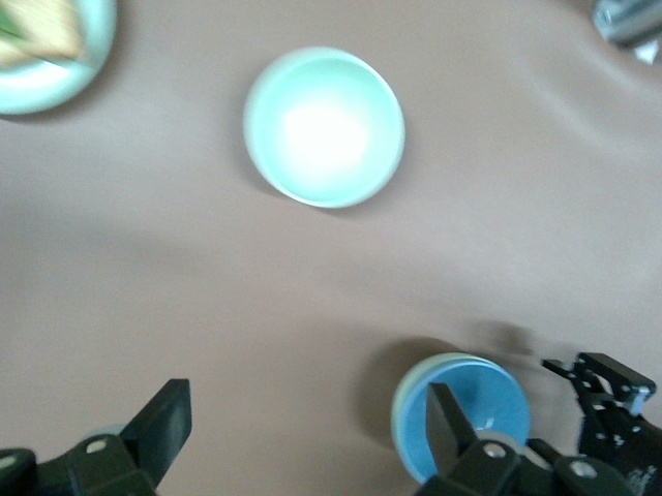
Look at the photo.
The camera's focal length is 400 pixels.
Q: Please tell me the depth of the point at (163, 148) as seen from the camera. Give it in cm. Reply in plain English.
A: I'd say 39 centimetres.
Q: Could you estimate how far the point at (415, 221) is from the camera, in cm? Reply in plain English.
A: About 43 centimetres from the camera.
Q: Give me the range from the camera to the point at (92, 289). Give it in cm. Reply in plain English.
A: It's roughly 40 centimetres from the lens.
